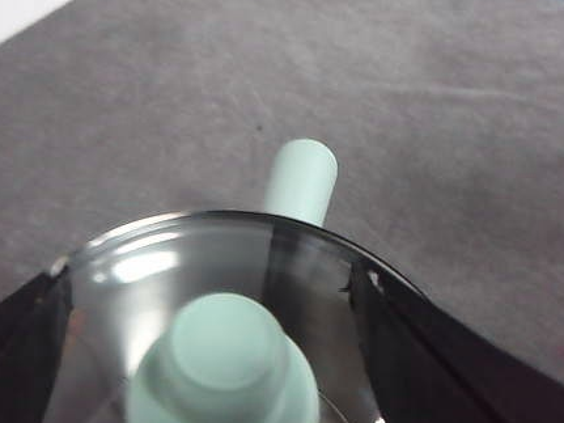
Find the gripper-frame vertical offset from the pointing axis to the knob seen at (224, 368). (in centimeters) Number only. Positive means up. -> -3
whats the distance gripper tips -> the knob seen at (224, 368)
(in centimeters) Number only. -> 3
